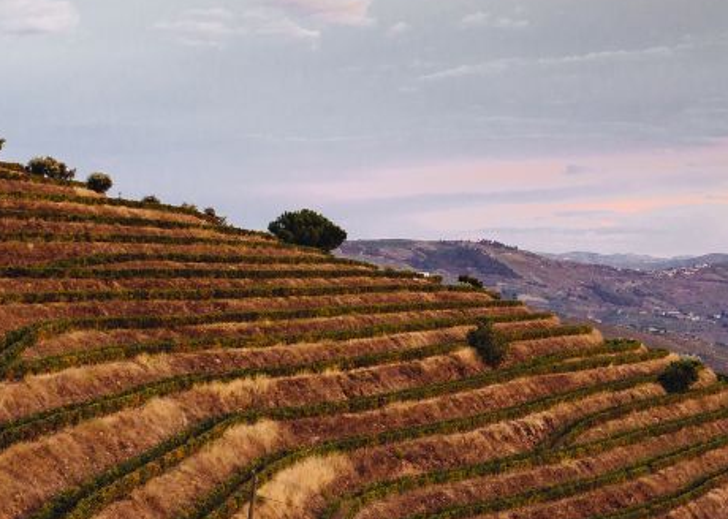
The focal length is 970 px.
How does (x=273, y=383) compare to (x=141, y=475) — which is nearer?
(x=141, y=475)

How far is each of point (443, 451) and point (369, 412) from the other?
247 inches

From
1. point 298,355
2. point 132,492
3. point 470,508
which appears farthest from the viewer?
point 298,355

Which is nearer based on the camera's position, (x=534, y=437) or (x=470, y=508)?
(x=470, y=508)

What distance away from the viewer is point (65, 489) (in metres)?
50.0

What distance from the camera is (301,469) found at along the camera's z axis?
62.3 metres

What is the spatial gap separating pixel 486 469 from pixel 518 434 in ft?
28.1

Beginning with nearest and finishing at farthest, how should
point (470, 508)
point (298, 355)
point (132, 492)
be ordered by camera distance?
point (132, 492)
point (470, 508)
point (298, 355)

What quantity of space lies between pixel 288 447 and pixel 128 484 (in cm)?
1570

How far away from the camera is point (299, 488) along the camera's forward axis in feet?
200

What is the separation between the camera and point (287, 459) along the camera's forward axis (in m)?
61.9

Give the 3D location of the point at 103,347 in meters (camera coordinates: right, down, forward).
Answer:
(-17.63, 5.82, 67.95)

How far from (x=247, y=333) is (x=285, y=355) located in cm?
391

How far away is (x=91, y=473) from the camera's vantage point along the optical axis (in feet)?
173

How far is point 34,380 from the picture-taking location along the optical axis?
58760 mm

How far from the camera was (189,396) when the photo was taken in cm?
6534

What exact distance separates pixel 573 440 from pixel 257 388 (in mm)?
27175

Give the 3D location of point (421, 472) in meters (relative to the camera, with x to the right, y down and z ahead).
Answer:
(4.08, 14.57, 68.97)

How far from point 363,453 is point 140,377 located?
15.7 meters

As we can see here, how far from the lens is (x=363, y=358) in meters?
81.1

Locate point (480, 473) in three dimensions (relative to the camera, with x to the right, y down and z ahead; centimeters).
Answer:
(828, 1497, 7015)

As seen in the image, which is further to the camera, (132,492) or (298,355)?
(298,355)

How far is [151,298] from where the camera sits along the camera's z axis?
80023 mm
